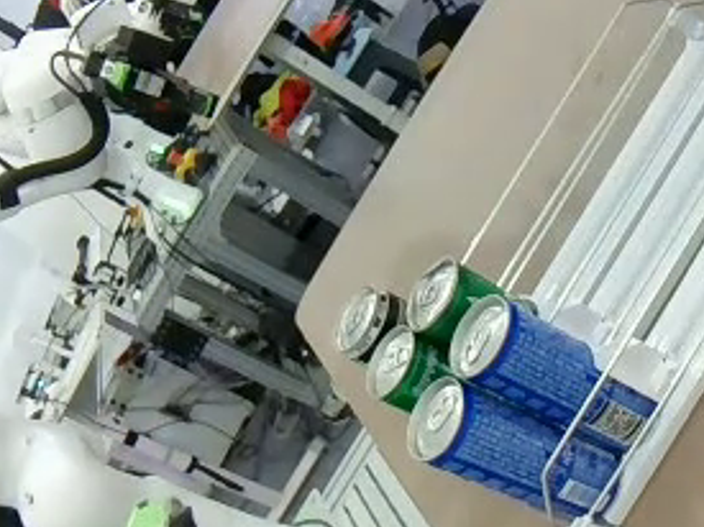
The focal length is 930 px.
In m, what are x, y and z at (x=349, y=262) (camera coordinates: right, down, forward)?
(-0.004, -0.001, 1.128)

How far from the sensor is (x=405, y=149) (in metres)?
1.141

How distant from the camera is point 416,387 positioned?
59.0cm

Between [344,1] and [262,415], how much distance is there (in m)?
1.933

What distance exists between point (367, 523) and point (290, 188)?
6.303 ft

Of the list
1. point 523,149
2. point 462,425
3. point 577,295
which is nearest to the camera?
point 462,425

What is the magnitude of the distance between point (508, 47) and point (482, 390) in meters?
0.607

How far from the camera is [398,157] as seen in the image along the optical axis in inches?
45.30

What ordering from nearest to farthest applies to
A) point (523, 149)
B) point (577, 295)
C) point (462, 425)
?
point (462, 425), point (577, 295), point (523, 149)

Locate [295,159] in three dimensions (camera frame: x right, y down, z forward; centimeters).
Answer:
(-18.3, -32.5, 293.8)

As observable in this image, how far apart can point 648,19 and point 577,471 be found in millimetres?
460

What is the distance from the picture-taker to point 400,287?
980mm

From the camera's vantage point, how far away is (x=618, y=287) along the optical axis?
25.80 inches

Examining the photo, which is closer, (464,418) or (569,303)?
(464,418)

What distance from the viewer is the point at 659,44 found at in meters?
0.765

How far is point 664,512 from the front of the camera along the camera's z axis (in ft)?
1.740

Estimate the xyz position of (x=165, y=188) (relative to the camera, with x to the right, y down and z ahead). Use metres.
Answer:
(-0.595, -0.233, 2.907)

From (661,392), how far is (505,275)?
0.869ft

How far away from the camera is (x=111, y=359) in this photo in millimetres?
3077

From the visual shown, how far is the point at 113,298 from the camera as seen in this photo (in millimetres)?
3093

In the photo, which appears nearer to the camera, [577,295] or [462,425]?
[462,425]

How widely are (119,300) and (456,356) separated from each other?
269.0 cm
